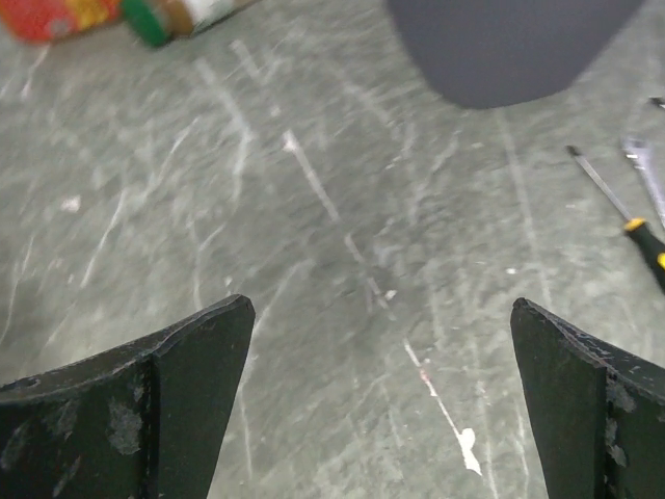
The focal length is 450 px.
Prompt: Which direction in the camera image, right or left, would you advise sending the gripper so it ends up nearer the orange bottle at pixel (x=43, y=21)?
Response: left

Prompt: If the picture loses rows of pixels from its bottom, does the orange bottle at pixel (x=43, y=21) outlast the steel wrench at pixel (x=637, y=150)?
Response: yes

Prompt: Should a gripper that must stay clear of the steel wrench at pixel (x=637, y=150) avoid moving left from the orange bottle at pixel (x=43, y=21), as seen by the camera?
Response: no

Prompt: The steel wrench at pixel (x=637, y=150) would fall on which page of a book spread, right or left, if the image is printed mirrored?
Response: left

